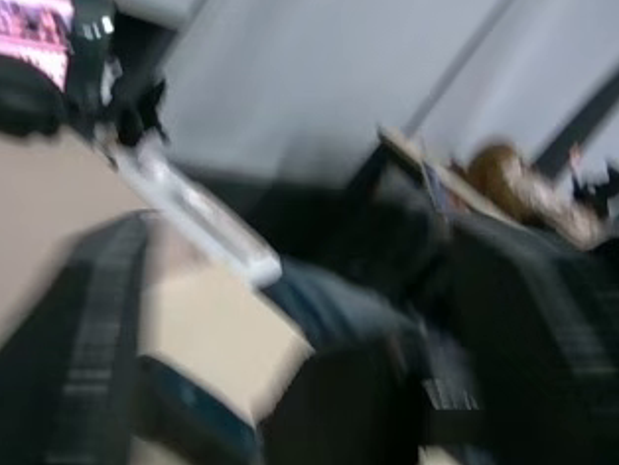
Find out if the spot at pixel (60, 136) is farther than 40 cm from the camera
Yes
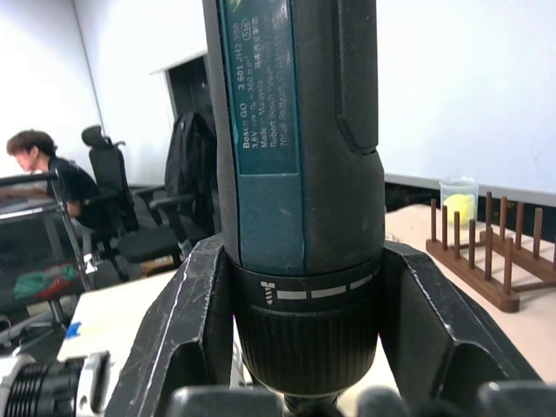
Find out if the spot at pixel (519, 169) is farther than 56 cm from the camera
Yes
